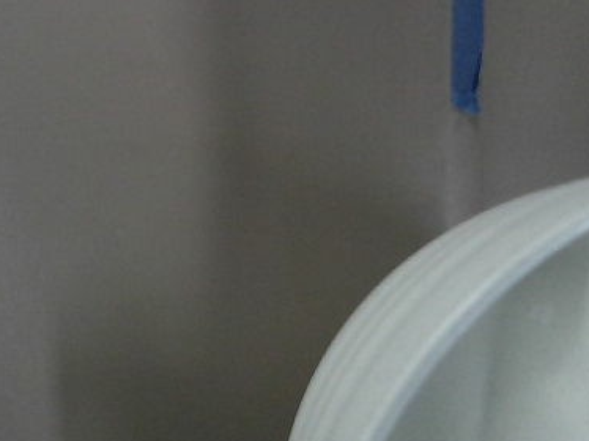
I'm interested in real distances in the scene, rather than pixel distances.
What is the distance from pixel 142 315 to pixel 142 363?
0.012 meters

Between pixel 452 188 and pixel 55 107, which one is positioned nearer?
pixel 55 107

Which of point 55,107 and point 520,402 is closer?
point 55,107

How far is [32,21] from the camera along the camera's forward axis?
169mm

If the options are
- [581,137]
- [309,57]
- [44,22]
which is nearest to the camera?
[44,22]

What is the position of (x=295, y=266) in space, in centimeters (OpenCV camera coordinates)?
(0.0, 1.2, 19.4)

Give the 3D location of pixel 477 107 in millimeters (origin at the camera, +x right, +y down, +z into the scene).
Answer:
(50, -31, 210)

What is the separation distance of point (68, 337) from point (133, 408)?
0.98 inches

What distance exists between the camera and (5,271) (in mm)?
170

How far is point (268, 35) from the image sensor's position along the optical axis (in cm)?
18.9

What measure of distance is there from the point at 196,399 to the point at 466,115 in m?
0.107

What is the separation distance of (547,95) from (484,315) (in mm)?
71

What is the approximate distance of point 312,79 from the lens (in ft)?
0.635

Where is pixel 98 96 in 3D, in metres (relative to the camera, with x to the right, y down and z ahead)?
(-0.048, -0.030, 0.175)

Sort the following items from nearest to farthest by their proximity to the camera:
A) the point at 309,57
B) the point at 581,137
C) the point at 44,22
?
the point at 44,22
the point at 309,57
the point at 581,137

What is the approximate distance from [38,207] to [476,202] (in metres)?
0.119

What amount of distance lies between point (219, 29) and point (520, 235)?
9.4cm

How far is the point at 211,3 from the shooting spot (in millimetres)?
184

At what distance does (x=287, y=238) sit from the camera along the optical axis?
0.633 feet

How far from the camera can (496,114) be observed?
0.696 feet

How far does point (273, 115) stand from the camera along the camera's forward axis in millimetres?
190

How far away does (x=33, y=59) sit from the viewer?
17.0 cm

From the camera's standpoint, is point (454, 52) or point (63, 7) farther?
point (454, 52)
